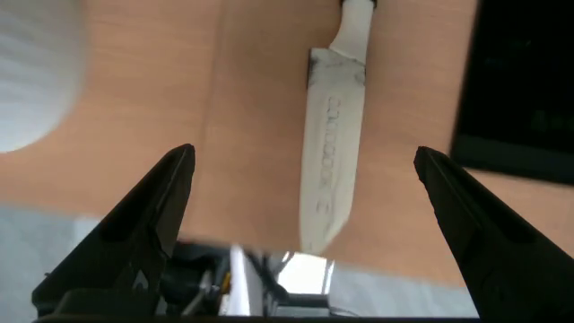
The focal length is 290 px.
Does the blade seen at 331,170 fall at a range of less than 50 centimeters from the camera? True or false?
True
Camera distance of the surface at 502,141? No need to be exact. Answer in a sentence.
Measured from the camera, the surface at 502,141 is 24 centimeters away.
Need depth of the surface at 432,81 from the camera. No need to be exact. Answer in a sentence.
The surface at 432,81 sits 24 centimeters from the camera.
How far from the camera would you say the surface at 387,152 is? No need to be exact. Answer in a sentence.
The distance between the lens and the surface at 387,152 is 25 centimeters.
